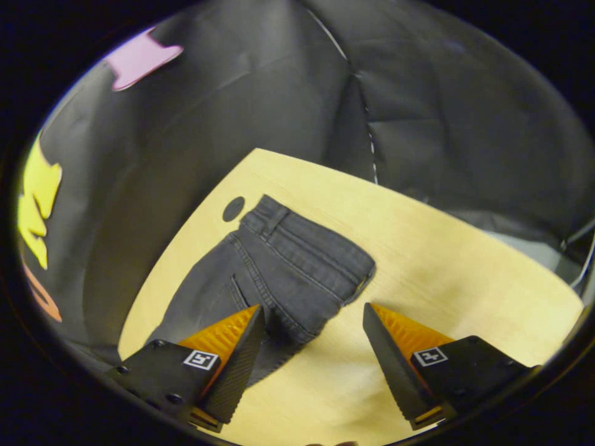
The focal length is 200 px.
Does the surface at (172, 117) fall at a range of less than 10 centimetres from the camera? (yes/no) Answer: No.
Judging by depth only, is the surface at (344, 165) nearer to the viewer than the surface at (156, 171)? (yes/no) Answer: No.
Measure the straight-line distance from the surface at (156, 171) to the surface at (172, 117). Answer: 13.6 centimetres.
